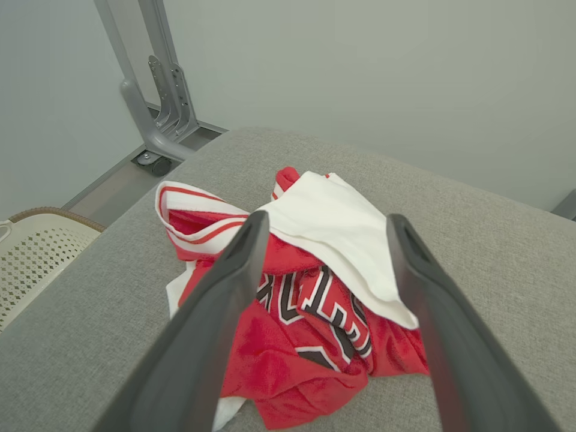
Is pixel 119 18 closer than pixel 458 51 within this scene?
No

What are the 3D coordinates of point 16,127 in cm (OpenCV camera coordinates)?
(-45.3, -14.8, 50.6)

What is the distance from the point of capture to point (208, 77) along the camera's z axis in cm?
69.6

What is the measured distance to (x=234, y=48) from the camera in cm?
61.1

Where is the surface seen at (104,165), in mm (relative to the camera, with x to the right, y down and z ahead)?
(-417, -115, 697)

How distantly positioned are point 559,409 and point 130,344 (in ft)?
0.973

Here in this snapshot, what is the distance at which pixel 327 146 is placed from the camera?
14.05 inches

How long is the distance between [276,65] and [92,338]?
1.837 feet

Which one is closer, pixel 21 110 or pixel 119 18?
pixel 21 110

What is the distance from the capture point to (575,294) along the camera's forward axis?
22.5cm

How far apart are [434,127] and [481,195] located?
0.282 metres

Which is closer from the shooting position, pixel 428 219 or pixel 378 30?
pixel 428 219

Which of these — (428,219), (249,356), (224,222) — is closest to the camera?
(249,356)

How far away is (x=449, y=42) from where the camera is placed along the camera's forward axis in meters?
0.431

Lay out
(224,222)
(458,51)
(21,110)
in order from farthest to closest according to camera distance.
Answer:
(21,110) → (458,51) → (224,222)

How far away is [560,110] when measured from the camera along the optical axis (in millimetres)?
422

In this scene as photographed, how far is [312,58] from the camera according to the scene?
552mm

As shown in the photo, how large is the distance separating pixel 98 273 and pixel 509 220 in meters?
0.394

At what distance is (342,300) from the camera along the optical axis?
16.1cm

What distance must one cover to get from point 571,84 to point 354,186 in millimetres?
416

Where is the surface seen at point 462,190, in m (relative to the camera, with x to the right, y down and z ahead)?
(0.203, -0.030, 0.320)

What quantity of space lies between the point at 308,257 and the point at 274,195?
8.7 cm

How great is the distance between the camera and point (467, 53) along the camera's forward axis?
0.429 meters
